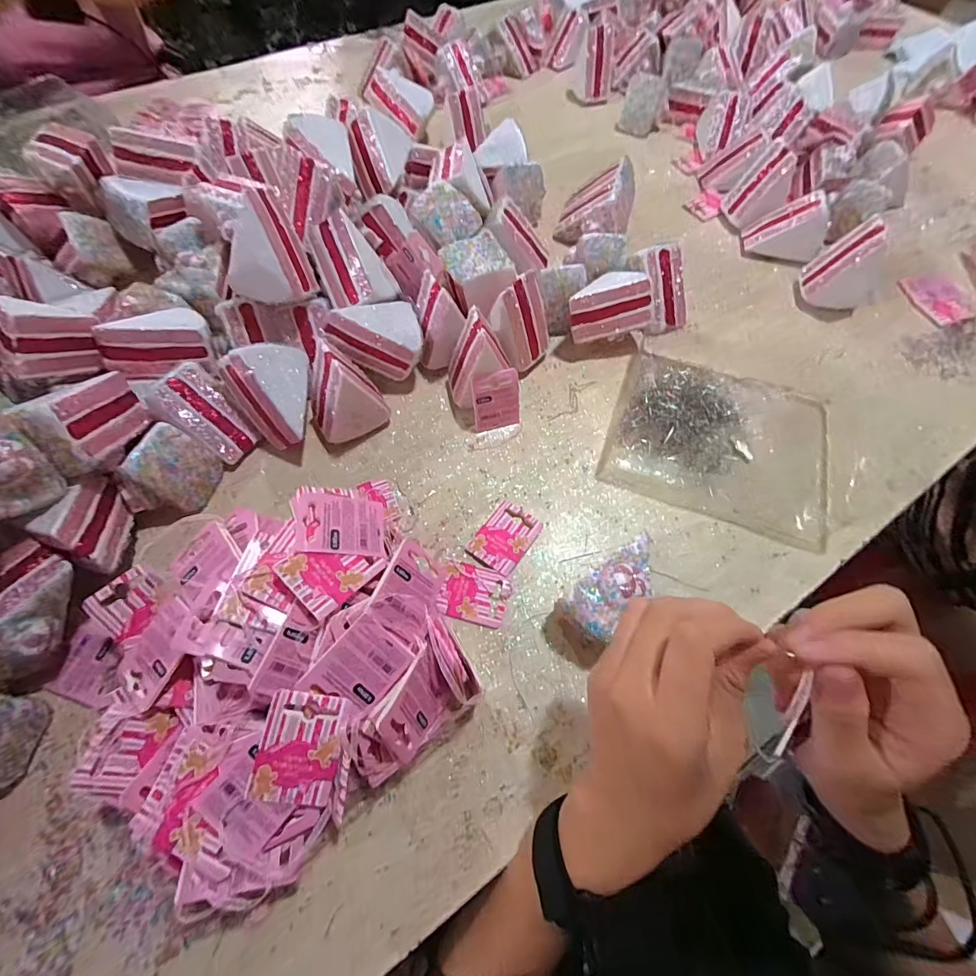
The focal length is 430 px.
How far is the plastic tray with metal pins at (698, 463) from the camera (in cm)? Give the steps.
Edge pixels: (613, 413), (827, 480)
Actual span ≈ 22.2 cm
Span in the image = √((827 − 613)² + (480 − 413)²) = 224 px
Depth = focal length × actual span / span in the image = 430 × 22.2 / 224 = 42.6 cm
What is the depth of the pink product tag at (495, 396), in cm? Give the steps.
Edge pixels: (496, 371), (496, 430)
Actual span ≈ 5.6 cm
Span in the image = 430 − 371 = 59 px
Depth = focal length × actual span / span in the image = 430 × 5.6 / 59 = 40.8 cm
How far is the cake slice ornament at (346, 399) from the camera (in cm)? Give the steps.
Edge pixels: (326, 339), (326, 445)
Actual span ≈ 9.6 cm
Span in the image = 445 − 339 = 106 px
Depth = focal length × actual span / span in the image = 430 × 9.6 / 106 = 38.9 cm
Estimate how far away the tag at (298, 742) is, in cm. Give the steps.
Edge pixels: (298, 691), (298, 806)
Actual span ≈ 6.7 cm
Span in the image = 806 − 691 = 115 px
Depth = focal length × actual span / span in the image = 430 × 6.7 / 115 = 25.1 cm
